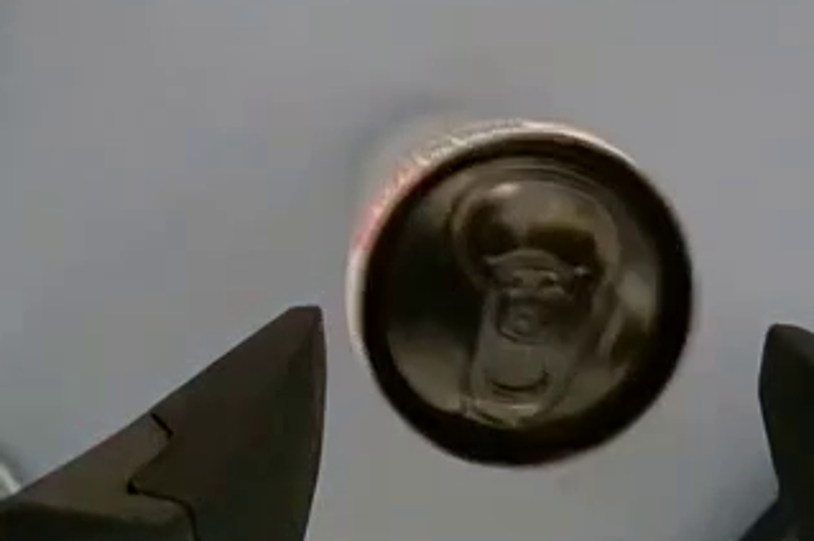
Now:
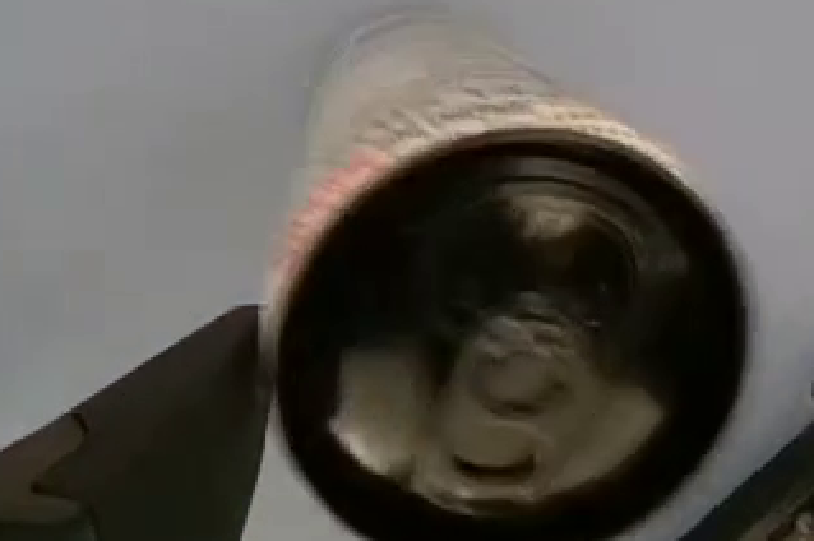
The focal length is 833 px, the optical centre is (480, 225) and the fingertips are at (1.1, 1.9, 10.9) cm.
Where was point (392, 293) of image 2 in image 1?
[436, 261]
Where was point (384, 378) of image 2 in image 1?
[430, 335]
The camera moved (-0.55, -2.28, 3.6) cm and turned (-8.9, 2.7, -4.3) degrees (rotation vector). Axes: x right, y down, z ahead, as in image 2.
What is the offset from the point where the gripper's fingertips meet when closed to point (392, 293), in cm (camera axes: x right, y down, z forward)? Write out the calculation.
In image 1: (436, 261)
Lens distortion: small
Without the rotation = (436, 261) rotated by (8.9, -2.7, 4.3) degrees = (398, 126)
Shift in y = 126 − 293 = -167 px
Pixels from centre = 126 − 225 = -99 px
Depth = (focal length × move down − pixels from centre × move ahead) ÷ shift = (833 × (-2.28) − (-99) × 3.6) ÷ (-167) = (-1899.24 − (-356.4)) ÷ (-167) = -1542.84 ÷ (-167) = 9.2 cm
Right of the camera = (x − centre x) × depth ÷ focal length = (392 − 480) × 9.2 ÷ 833 = -1.0 cm
Down from the camera = (y − centre y) × depth ÷ focal length = (293 − 225) × 9.2 ÷ 833 = 0.8 cm
From the fingertips = (right, down, depth) − fingertips = (-1.0, 0.8, 9.2) − (1.1, 1.9, 10.9) = (-2.1, -1.1, -1.7) cm
If I closed now, would that point be between the fingertips? maybe
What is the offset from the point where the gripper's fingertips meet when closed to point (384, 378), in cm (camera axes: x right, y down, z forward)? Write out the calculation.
In image 1: (430, 335)
Lens distortion: small
Without the rotation = (430, 335) rotated by (8.9, -2.7, 4.3) degrees = (388, 200)
Shift in y = 200 − 378 = -178 px
Pixels from centre = 200 − 225 = -25 px
Depth = (focal length × move down − pixels from centre × move ahead) ÷ shift = (833 × (-2.28) − (-25) × 3.6) ÷ (-178) = (-1899.24 − (-90)) ÷ (-178) = -1809.24 ÷ (-178) = 10.2 cm
Right of the camera = (x − centre x) × depth ÷ focal length = (384 − 480) × 10.2 ÷ 833 = -1.2 cm
Down from the camera = (y − centre y) × depth ÷ focal length = (378 − 225) × 10.2 ÷ 833 = 1.9 cm
From the fingertips = (right, down, depth) − fingertips = (-1.2, 1.9, 10.2) − (1.1, 1.9, 10.9) = (-2.3, 0.0, -0.7) cm
If I closed now, would that point be between the fingertips? maybe
